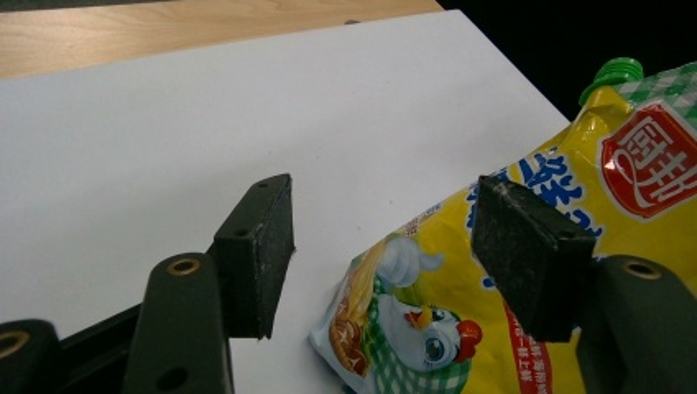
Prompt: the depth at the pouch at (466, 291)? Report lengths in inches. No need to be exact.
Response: 6 in from the camera.

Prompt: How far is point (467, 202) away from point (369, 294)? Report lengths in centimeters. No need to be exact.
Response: Somewhere around 7 cm.

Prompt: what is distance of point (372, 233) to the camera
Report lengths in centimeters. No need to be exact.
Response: Roughly 28 cm from the viewpoint.

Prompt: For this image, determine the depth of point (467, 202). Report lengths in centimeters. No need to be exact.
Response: Roughly 16 cm.

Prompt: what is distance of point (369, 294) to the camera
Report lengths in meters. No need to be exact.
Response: The depth is 0.18 m.

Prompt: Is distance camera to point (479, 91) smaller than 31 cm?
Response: No.

